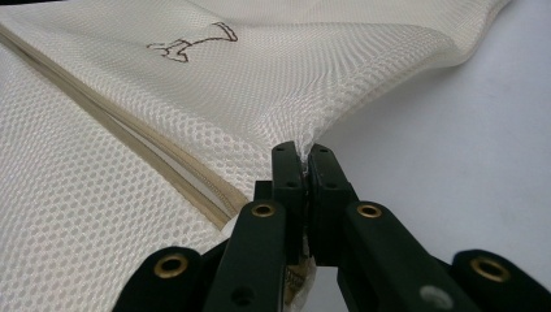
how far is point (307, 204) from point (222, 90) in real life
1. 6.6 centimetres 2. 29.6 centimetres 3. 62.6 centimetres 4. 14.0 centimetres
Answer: 4
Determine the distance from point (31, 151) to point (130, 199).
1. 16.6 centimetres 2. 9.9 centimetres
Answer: 2
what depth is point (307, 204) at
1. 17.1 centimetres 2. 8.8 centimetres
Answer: 2
